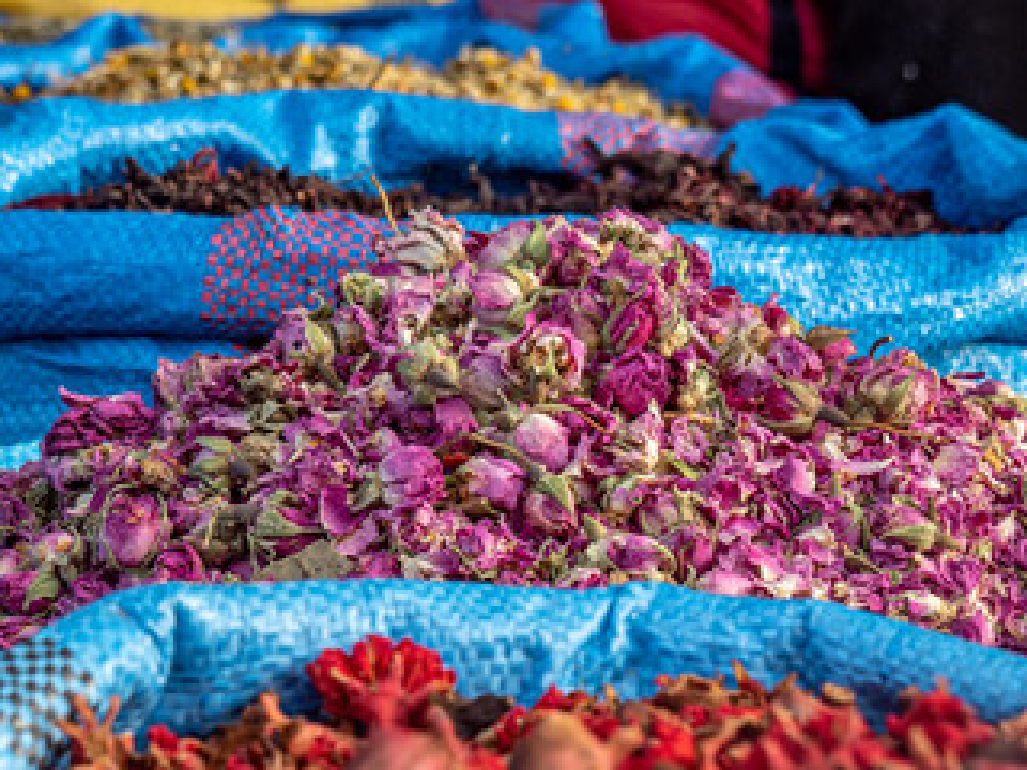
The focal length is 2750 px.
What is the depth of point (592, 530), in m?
0.81
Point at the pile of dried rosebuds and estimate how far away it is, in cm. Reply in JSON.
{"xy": [614, 463], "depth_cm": 82.4}
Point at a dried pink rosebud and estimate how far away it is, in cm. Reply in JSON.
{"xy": [97, 421], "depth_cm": 88.0}
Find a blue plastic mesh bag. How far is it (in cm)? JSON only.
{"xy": [274, 258], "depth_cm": 101.7}
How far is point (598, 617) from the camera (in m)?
0.76
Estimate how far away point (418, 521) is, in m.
0.80
